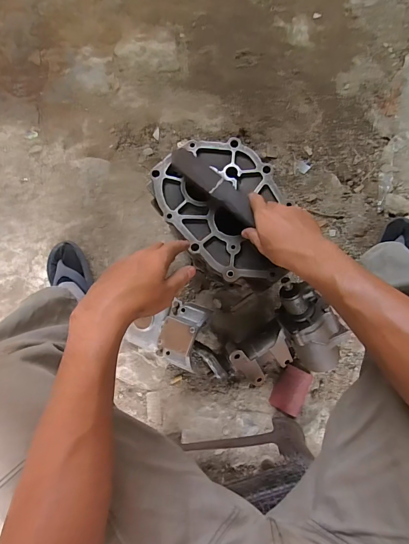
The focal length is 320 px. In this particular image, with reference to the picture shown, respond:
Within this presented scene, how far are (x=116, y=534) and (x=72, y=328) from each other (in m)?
0.189

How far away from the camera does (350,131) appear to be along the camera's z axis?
2.555ft

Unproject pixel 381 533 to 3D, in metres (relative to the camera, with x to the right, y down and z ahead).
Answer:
(0.169, 0.250, 0.304)

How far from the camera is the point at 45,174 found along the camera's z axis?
2.545 feet

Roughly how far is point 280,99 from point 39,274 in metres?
0.721

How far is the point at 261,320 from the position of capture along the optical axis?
2.384 ft

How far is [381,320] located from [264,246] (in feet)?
0.534

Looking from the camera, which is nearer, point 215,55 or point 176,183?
point 176,183

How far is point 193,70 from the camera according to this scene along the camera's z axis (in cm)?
77.5

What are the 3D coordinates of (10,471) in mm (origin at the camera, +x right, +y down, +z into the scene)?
(-163, 168, 269)

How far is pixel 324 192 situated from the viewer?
0.768m

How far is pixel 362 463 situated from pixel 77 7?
3.461 feet

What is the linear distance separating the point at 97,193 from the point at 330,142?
58.1cm

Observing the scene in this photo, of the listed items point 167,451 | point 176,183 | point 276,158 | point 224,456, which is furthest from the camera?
point 276,158

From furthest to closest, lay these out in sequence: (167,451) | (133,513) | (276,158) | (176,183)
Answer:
1. (276,158)
2. (176,183)
3. (167,451)
4. (133,513)

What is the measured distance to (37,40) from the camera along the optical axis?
77.1cm

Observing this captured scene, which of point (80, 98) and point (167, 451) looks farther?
point (80, 98)

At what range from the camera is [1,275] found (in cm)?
76.3

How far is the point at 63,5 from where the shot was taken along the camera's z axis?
76.6cm

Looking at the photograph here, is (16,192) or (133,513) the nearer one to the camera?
(133,513)

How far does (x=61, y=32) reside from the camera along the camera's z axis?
2.527 feet

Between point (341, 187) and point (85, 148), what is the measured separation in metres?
0.626

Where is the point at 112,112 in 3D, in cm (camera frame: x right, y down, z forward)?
(-22.4, -38.8, 77.6)
